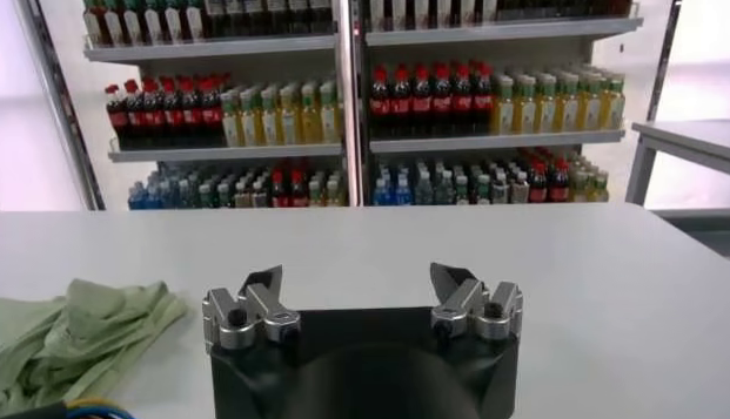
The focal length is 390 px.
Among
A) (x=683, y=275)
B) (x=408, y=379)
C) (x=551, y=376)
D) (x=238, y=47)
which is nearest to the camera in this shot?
(x=408, y=379)

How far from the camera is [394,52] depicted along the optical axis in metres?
1.500

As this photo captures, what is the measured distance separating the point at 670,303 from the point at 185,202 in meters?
1.500

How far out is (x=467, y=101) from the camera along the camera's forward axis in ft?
4.324

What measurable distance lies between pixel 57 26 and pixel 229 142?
1.273 metres

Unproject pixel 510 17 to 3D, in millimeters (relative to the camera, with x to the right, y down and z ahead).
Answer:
(479, -633, 1261)

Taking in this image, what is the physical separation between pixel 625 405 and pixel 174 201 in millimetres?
1533

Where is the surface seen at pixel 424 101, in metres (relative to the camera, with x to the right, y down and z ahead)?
(0.207, -0.374, 1.334)

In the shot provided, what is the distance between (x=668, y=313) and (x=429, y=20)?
1.184 meters

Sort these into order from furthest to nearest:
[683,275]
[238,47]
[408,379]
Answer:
[238,47]
[683,275]
[408,379]

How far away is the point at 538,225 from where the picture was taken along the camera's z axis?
531 millimetres

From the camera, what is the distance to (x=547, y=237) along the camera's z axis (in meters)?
0.499

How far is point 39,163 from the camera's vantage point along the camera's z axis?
81.29 inches

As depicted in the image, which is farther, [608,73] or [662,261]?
[608,73]

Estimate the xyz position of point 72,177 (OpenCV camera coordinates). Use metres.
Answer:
(-1.599, -0.173, 2.087)

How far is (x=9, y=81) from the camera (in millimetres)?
1923

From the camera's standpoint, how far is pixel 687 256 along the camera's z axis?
1.446 feet

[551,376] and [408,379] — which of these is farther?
[551,376]

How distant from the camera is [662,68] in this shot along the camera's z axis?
113.0 centimetres

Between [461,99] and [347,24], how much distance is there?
45.4cm

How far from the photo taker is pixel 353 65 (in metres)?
1.195

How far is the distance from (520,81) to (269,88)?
2.886ft

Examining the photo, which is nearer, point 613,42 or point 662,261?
point 662,261
